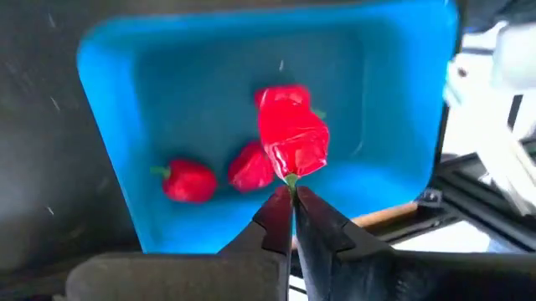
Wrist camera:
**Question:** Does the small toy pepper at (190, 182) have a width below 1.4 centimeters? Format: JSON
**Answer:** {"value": false}

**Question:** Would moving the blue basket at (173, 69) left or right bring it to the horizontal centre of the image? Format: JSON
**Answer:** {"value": "right"}

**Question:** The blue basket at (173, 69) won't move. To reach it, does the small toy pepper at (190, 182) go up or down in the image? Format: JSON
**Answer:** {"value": "up"}

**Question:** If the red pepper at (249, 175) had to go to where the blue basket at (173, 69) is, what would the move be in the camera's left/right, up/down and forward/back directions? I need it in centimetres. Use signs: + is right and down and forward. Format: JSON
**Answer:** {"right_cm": -4.8, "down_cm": -7.0, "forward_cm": -1.6}

